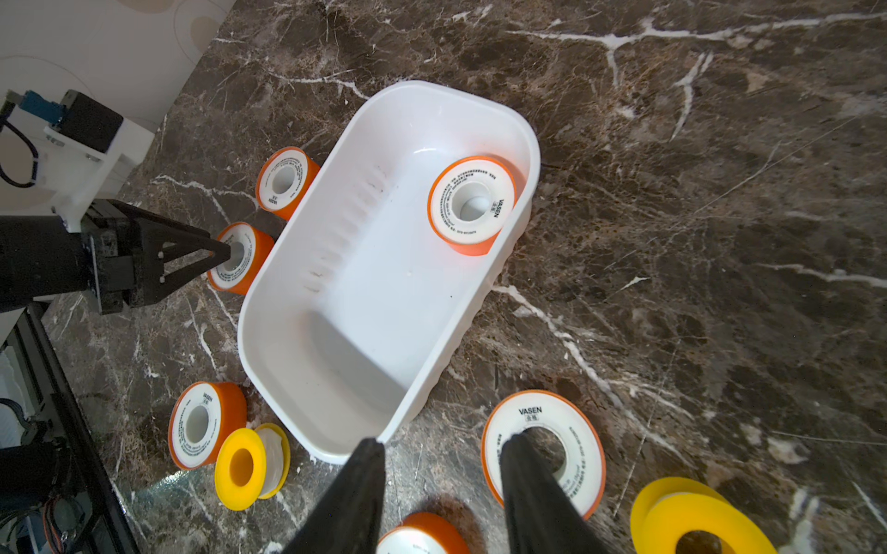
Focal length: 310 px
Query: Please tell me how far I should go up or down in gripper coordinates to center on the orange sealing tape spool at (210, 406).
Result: 14 centimeters down
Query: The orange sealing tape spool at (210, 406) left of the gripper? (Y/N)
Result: Y
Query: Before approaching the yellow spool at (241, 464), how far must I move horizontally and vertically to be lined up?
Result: 18 centimeters to the left / 17 centimeters down
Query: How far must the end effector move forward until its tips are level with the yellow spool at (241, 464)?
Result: approximately 11 centimeters
